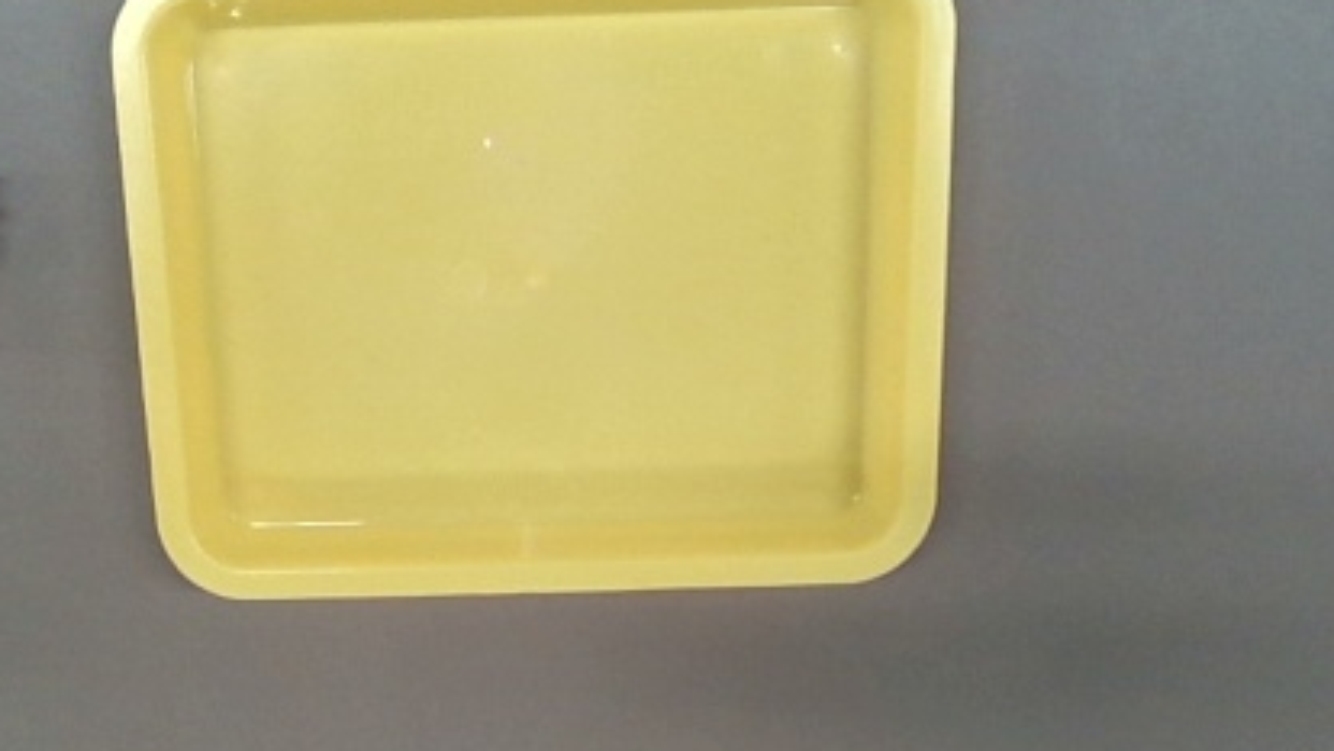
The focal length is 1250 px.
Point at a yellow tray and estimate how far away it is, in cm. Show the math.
Position in the image: (539, 249)
Endpoints: (137, 281), (942, 255)
Apparent size = sqrt((942 - 137)^2 + (281 - 255)^2) = 805 px
True size: about 32.9 cm
Distance = focal length * true size / apparent size = 1250 * 32.9 / 805 = 51.1 cm
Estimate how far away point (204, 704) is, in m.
0.58
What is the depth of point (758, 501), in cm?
55.4
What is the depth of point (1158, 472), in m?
0.55
